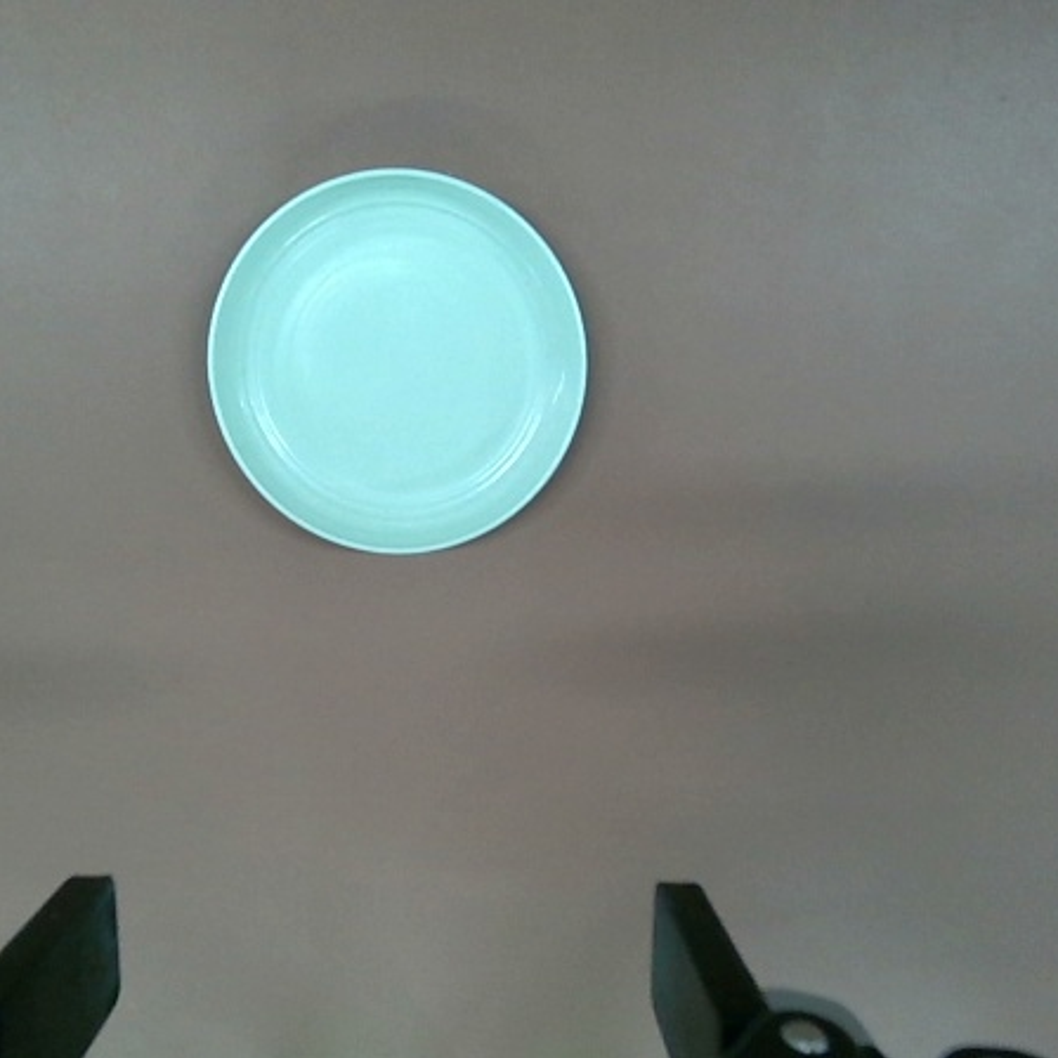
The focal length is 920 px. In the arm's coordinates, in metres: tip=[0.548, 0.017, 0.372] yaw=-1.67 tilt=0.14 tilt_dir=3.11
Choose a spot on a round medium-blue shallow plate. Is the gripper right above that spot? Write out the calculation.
Round medium-blue shallow plate: pixel (397, 336)
Going straight down, the gripper lands at: (422, 511)
Error right in the image ≈ -0.011 m
Error up in the image ≈ 0.095 m
Image right, in the arm's axes = (cos(yaw), sin(yaw)) = (cos(-1.67), sin(-1.67)) = (-0.099, -0.995)
Image up, in the arm's axes = (-sin(yaw), cos(yaw)) = (0.995, -0.099)
Move = error right · image right + error up · image up = -0.011 · (-0.099, -0.995) + 0.095 · (0.995, -0.099) = (0.096, 0.002) m
Goal = tip + move = (0.548, 0.017) + (0.096, 0.002) = (0.644, 0.019) m
Length of the move = √(0.096² + 0.002²) = 0.096 m
Lined up (within 0.02 m)? 0.096 ≥ 0.02, so no
